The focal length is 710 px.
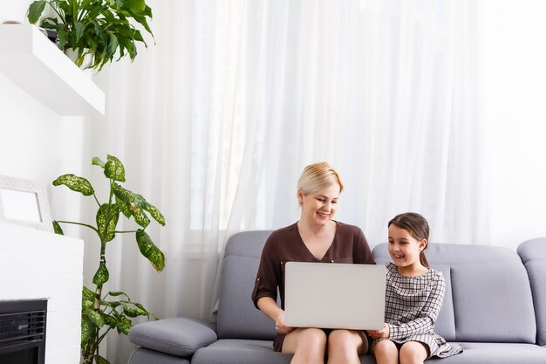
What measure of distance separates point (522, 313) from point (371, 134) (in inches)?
45.4

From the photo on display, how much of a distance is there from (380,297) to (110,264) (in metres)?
1.75

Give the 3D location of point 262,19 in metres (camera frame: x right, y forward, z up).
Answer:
(-0.05, 3.76, 0.87)

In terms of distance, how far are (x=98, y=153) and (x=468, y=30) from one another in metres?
2.08

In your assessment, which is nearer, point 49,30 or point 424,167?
point 49,30

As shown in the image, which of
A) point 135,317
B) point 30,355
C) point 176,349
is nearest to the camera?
point 30,355

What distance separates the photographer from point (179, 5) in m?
3.75

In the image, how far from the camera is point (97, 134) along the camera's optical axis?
3.74 meters

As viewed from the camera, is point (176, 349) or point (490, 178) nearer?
point (176, 349)

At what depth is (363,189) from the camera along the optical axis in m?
3.71

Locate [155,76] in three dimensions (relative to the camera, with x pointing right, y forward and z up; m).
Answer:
(-0.62, 3.75, 0.56)

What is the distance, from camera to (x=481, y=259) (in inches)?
135

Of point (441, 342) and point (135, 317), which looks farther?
point (135, 317)

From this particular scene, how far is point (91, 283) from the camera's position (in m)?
3.70

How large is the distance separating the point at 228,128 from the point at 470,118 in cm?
128

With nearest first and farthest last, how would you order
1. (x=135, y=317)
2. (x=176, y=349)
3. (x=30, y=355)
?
(x=30, y=355), (x=176, y=349), (x=135, y=317)

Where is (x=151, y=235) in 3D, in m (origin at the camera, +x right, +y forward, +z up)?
(-0.64, 3.70, -0.28)

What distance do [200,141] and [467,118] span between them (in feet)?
4.65

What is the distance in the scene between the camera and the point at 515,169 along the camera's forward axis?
383 cm

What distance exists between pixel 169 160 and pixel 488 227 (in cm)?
171

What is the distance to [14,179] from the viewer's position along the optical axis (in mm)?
2402

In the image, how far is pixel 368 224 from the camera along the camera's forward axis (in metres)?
3.68

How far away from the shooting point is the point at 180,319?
10.5ft
